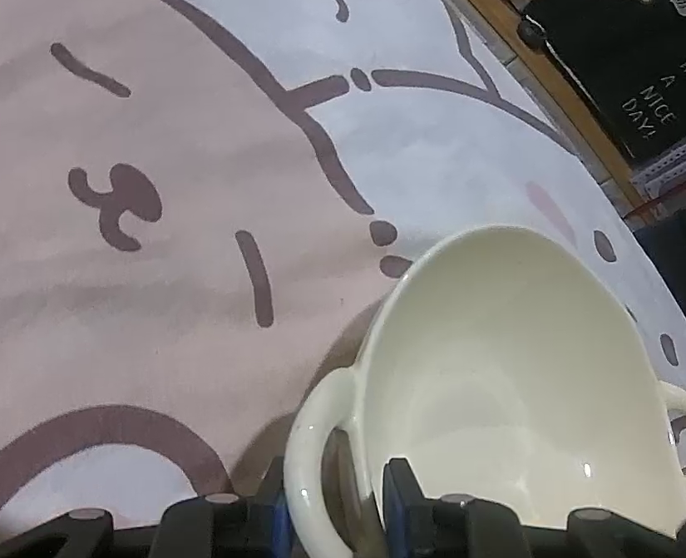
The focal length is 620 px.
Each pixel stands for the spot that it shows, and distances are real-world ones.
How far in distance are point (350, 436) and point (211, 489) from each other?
5.7cm

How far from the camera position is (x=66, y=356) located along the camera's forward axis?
169 mm

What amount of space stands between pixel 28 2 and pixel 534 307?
0.774ft

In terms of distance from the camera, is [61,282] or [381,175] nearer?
[61,282]

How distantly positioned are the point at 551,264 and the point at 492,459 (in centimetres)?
7.8

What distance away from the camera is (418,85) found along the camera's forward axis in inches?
13.42

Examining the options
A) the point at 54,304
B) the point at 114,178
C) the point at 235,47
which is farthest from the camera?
the point at 235,47

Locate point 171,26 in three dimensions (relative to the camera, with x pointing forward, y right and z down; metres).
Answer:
(0.250, -0.074, -0.112)

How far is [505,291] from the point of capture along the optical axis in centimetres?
22.9

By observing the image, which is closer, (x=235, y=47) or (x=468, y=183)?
(x=235, y=47)

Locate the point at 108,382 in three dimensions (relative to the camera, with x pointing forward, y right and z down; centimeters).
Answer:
(17.4, -7.0, 3.0)

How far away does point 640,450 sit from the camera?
0.226 m

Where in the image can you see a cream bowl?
(502, 385)

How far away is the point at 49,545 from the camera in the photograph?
82 mm

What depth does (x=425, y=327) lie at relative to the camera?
21.4 centimetres

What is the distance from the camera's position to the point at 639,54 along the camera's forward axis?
167.6 cm

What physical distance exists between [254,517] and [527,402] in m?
0.161

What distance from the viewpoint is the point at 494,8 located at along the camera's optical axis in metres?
1.799
